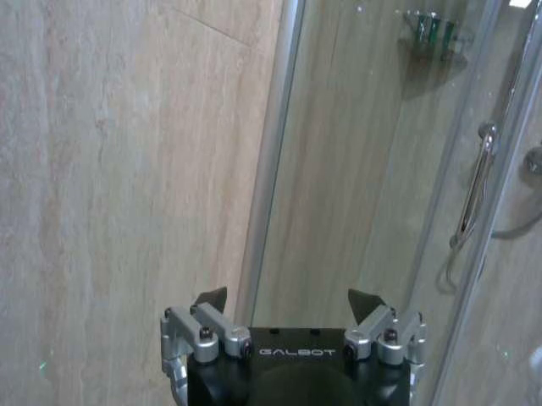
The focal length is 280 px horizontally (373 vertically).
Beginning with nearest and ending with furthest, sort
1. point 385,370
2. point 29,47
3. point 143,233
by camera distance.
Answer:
1. point 385,370
2. point 29,47
3. point 143,233

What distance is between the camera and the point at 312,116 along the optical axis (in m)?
0.608

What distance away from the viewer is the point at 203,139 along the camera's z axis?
55.8 cm

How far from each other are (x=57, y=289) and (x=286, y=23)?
0.578 metres

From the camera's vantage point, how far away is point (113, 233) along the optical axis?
47.9cm

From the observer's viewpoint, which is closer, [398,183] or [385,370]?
[385,370]

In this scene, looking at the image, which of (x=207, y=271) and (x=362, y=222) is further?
(x=207, y=271)

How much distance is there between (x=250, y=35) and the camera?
1.887ft

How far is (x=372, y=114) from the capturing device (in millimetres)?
523

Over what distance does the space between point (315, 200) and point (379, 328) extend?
0.479m

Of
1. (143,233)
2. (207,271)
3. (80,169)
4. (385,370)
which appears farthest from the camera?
(207,271)

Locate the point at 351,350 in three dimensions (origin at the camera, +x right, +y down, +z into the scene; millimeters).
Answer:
(34, 48, 122)

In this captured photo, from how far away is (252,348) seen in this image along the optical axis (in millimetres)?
129

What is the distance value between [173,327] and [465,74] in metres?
0.484

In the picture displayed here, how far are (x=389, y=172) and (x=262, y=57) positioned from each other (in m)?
0.328

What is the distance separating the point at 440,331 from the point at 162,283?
0.527m

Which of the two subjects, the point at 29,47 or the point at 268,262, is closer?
the point at 29,47

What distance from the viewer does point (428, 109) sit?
1.511ft

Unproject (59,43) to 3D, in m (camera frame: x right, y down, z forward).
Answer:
(-0.286, -0.161, 0.369)

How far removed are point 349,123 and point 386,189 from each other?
123 mm

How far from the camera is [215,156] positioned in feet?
1.929

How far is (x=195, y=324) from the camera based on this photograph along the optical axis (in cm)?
13.9

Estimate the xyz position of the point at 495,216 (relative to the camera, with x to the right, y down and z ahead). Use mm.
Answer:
(346, 14, 433)
